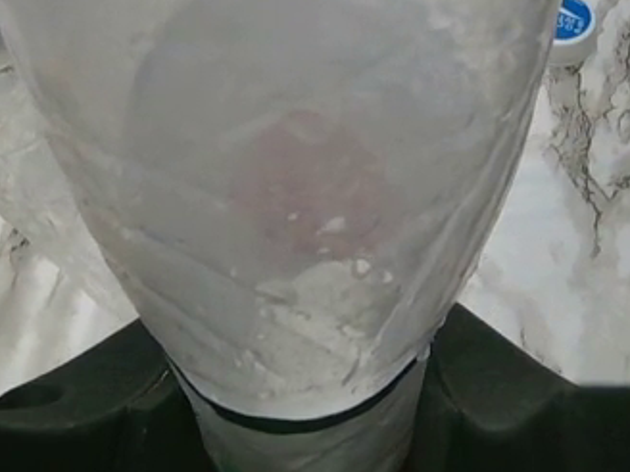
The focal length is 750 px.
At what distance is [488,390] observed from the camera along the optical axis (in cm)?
7.8

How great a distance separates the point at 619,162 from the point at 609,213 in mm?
24

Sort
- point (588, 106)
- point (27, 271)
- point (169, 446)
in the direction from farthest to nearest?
point (27, 271) → point (588, 106) → point (169, 446)

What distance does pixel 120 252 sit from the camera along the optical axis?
0.216 ft

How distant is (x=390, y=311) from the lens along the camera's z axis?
0.218ft

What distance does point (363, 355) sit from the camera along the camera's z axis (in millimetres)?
69

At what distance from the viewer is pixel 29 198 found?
21.4 centimetres

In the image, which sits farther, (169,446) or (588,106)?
(588,106)

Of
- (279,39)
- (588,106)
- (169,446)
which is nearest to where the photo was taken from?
(279,39)

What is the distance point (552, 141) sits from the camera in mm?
302

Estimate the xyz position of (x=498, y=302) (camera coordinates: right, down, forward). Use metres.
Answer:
(0.069, 0.024, 0.281)

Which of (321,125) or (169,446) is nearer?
(321,125)

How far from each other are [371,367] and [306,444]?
0.038ft

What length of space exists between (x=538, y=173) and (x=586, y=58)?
6.1 centimetres

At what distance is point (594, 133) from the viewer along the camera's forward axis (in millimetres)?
300

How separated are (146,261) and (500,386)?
0.04 metres

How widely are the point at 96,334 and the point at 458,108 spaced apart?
0.27 metres

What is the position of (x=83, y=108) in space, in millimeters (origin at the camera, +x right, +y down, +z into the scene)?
(-18, -10, 59)

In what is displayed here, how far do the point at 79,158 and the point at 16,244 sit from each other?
11.58 inches

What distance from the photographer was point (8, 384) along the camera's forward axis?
30.8 centimetres

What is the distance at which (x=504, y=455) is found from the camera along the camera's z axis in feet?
0.15

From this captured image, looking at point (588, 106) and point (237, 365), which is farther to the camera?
point (588, 106)

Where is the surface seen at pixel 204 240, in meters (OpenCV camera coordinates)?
(-0.009, 0.000, 0.061)
